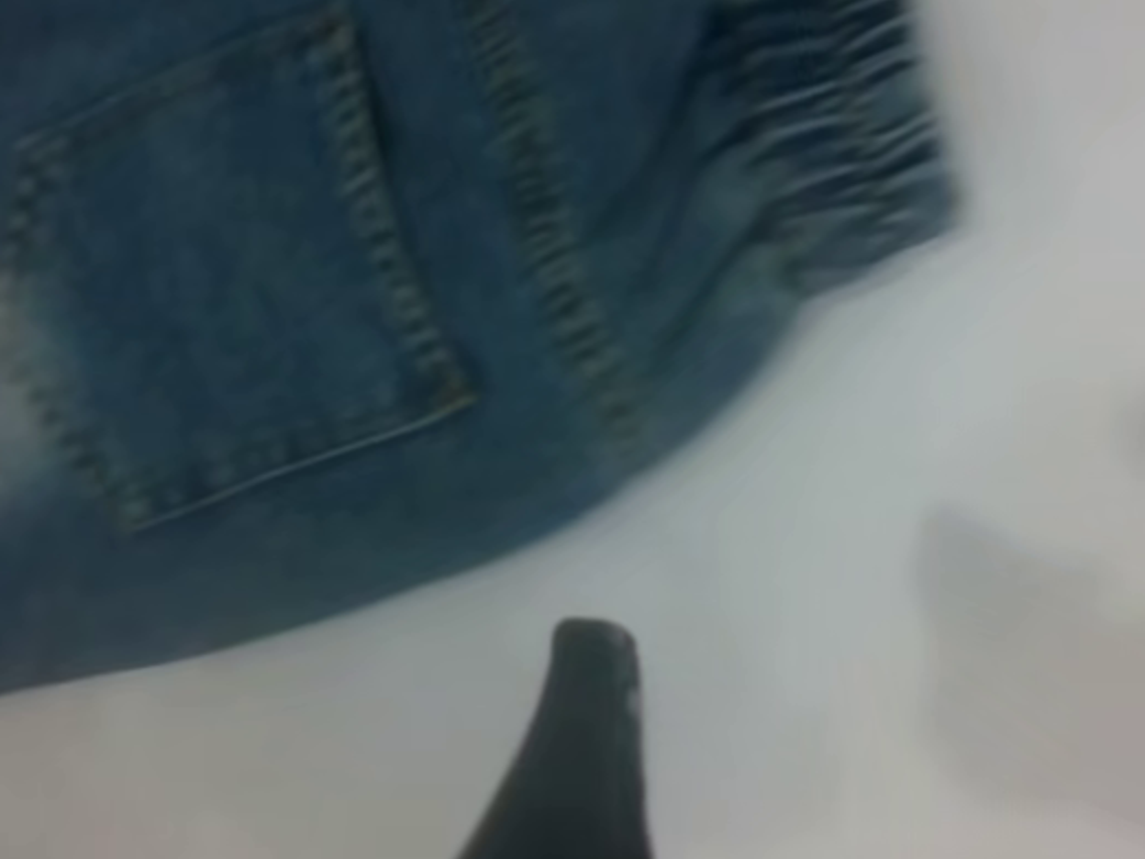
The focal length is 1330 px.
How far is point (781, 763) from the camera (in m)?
0.305
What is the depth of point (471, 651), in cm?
33.4
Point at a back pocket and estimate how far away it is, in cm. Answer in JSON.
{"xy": [212, 275], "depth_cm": 37.0}
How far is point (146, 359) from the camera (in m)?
0.377
